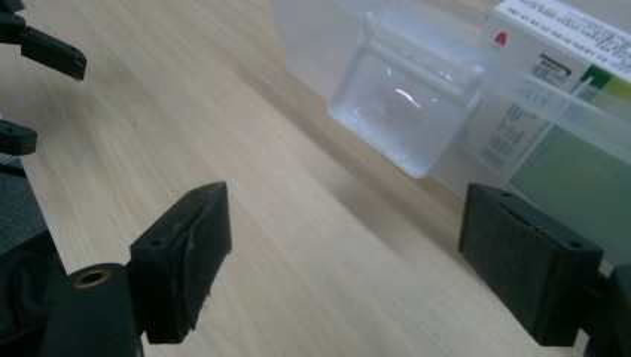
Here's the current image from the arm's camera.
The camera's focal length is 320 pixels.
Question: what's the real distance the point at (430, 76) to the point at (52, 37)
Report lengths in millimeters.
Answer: roughly 274 millimeters

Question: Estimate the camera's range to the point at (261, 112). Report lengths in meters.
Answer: roughly 0.260 meters

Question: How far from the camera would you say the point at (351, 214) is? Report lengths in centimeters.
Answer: roughly 20.7 centimeters

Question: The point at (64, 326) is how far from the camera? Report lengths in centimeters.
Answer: roughly 5.0 centimeters

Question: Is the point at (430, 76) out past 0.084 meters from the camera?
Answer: yes

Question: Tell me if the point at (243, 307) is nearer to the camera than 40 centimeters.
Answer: yes

